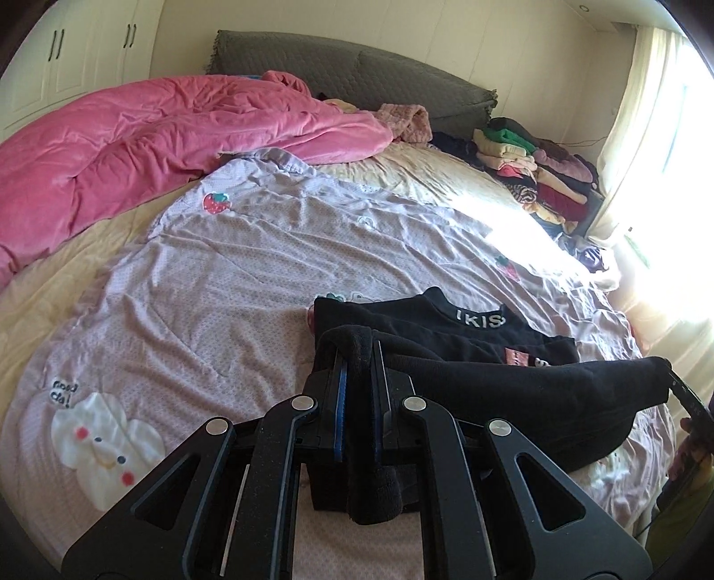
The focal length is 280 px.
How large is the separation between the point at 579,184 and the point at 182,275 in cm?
228.8

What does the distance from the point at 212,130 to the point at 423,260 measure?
569mm

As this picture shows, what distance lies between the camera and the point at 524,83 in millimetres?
1610

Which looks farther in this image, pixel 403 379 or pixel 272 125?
pixel 272 125

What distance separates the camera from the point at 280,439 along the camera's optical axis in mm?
61

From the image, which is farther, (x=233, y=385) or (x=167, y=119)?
(x=167, y=119)

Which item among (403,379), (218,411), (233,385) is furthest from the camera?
(233,385)

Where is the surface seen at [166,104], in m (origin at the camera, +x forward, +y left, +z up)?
(0.554, 0.586, 0.555)

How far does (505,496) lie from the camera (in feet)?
0.138

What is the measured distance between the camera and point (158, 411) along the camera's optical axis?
169 mm

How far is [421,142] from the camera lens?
1505mm

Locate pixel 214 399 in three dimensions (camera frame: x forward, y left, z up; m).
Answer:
(0.196, 0.120, -0.097)

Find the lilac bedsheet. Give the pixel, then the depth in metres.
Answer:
(222,290), 0.286 metres

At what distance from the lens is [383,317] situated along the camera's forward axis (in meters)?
0.285

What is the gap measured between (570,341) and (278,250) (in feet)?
1.569

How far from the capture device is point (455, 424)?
0.218 feet

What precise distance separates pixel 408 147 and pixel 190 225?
1337 mm

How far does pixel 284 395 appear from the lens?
0.716 feet
